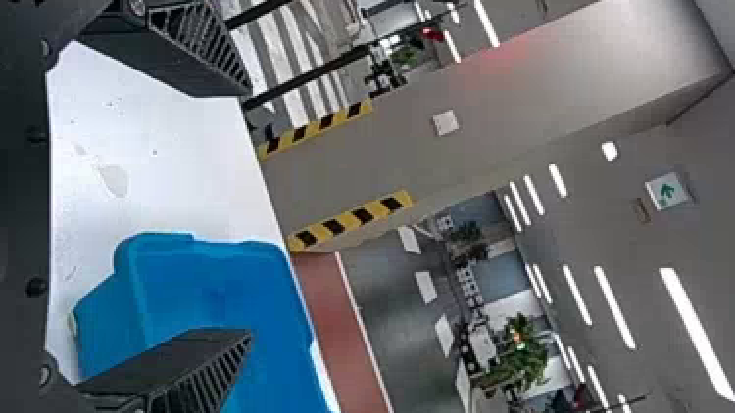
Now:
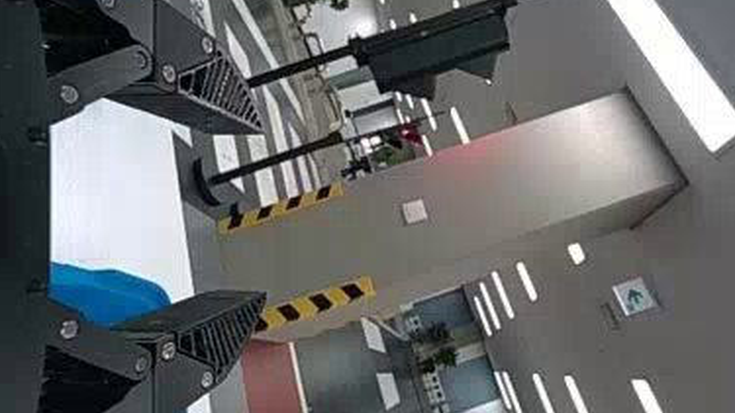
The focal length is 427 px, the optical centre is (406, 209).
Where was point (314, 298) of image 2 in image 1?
[356, 212]
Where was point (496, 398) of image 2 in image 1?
[527, 288]
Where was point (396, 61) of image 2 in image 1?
out of view
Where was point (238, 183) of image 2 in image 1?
[269, 106]
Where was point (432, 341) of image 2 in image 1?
[464, 239]
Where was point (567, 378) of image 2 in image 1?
[596, 269]
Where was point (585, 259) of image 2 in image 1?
[618, 156]
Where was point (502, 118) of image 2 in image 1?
[532, 9]
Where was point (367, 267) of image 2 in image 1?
[403, 178]
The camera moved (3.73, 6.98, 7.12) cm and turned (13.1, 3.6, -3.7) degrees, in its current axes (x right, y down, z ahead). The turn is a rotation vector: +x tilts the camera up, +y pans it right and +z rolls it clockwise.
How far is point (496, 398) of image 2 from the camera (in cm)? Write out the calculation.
Same point in image 1: (527, 288)
Lens distortion: small
Corrected for the turn = (527, 288) rotated by (-13.1, -3.6, 3.7) degrees = (497, 401)
Parallax in y = 401 - 398 = 3 px, too small to triangulate
Depth by eye ≈ 1011.8 cm
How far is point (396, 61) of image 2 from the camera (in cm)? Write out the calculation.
Same point in image 1: out of view, so can't triangulate
Depth by eye ≈ 209.9 cm
